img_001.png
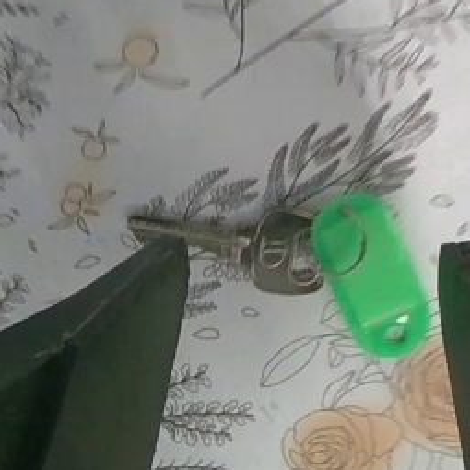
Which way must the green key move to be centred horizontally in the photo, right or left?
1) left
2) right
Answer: 1) left
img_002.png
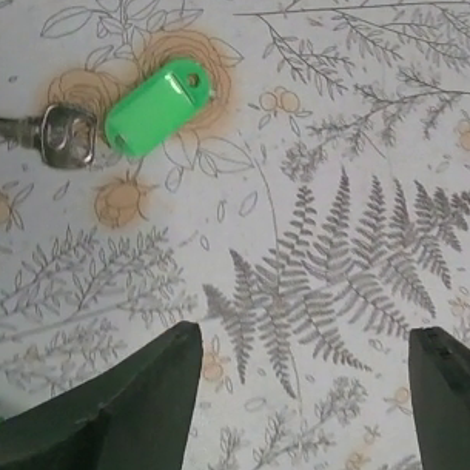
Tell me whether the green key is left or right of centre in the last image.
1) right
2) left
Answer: 2) left
